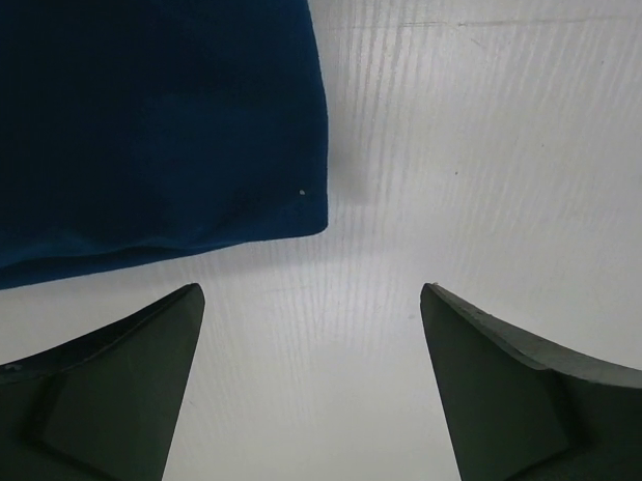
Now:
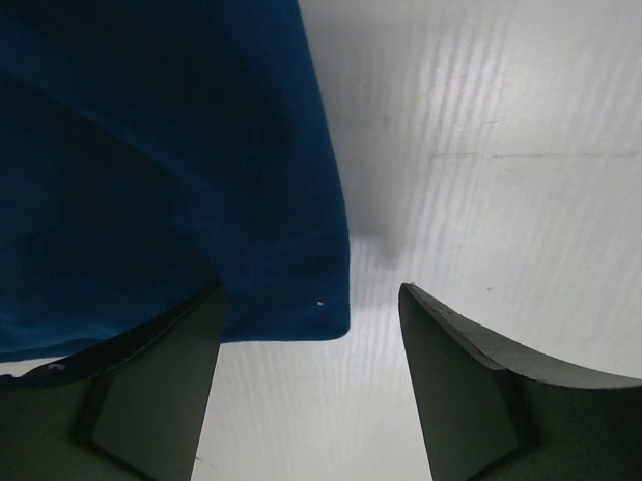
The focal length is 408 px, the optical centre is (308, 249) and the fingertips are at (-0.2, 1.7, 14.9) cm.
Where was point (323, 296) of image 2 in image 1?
[302, 186]
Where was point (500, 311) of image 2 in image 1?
[467, 197]
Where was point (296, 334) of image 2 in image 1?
[273, 231]
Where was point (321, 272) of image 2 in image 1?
[300, 154]
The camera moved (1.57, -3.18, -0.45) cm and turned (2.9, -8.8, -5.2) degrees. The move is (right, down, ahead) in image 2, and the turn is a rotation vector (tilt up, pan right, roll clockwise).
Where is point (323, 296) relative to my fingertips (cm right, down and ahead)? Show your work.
In image 1: (302, 186)
Lens distortion: small
Corrected for the turn = (302, 186) rotated by (-2.9, 8.8, 5.2) degrees = (370, 209)
Shift in y = 209 - 296 = -87 px
Pixels from centre = 209 - 249 = -40 px
Depth = (focal length * move down - pixels from centre * move ahead) / shift = (408 * (-3.18) - (-40) * (-0.45)) / (-87) = (-1297.44 - 18) / (-87) = -1315.44 / (-87) = 15.1 cm
Right of the camera = (x - centre x) * depth / focal length = (323 - 308) * 15.1 / 408 = 0.6 cm
Down from the camera = (y - centre y) * depth / focal length = (296 - 249) * 15.1 / 408 = 1.7 cm
Offset = (right, down, depth) - fingertips = (0.6, 1.7, 15.1) - (-0.2, 1.7, 14.9) = (0.8, 0.0, 0.2) cm
Between the fingers? yes
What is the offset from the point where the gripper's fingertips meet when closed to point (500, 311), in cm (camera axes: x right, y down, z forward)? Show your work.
In image 1: (467, 197)
Lens distortion: small
Corrected for the turn = (467, 197) rotated by (-2.9, 8.8, 5.2) degrees = (547, 233)
Shift in y = 233 - 311 = -78 px
Pixels from centre = 233 - 249 = -16 px
Depth = (focal length * move down - pixels from centre * move ahead) / shift = (408 * (-3.18) - (-16) * (-0.45)) / (-78) = (-1297.44 - 7.2) / (-78) = -1304.64 / (-78) = 16.7 cm
Right of the camera = (x - centre x) * depth / focal length = (500 - 308) * 16.7 / 408 = 7.9 cm
Down from the camera = (y - centre y) * depth / focal length = (311 - 249) * 16.7 / 408 = 2.5 cm
Offset = (right, down, depth) - fingertips = (7.9, 2.5, 16.7) - (-0.2, 1.7, 14.9) = (8.1, 0.8, 1.8) cm
Between the fingers? no
